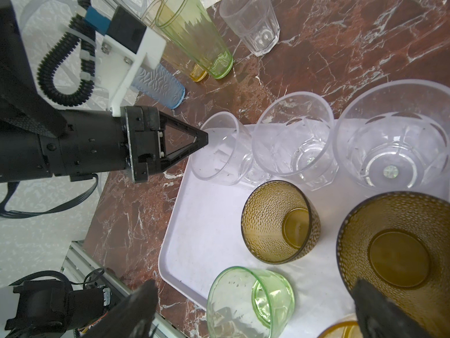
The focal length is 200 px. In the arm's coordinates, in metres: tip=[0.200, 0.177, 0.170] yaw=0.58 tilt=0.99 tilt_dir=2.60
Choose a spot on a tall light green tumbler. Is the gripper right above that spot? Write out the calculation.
Tall light green tumbler: pixel (251, 302)
Spot straight below the gripper: (330, 273)
Offset right in the picture ≈ -0.099 m
Offset up in the picture ≈ -0.032 m
Picture right, in the arm's axes = (cos(yaw), sin(yaw)) = (cos(0.58), sin(0.58)) = (0.836, 0.548)
Picture up, in the arm's axes = (-sin(yaw), cos(yaw)) = (-0.548, 0.836)
Move = offset right × picture right + offset up × picture up = -0.099 × (0.836, 0.548) + (-0.032) × (-0.548, 0.836) = (-0.065, -0.081) m
Target = tip + move = (0.200, 0.177) + (-0.065, -0.081) = (0.135, 0.096) m
Length of the move = √((-0.065)² + (-0.081)²) = 0.104 m
Lined up (within 0.02 m)? 0.104 ≥ 0.02, so no
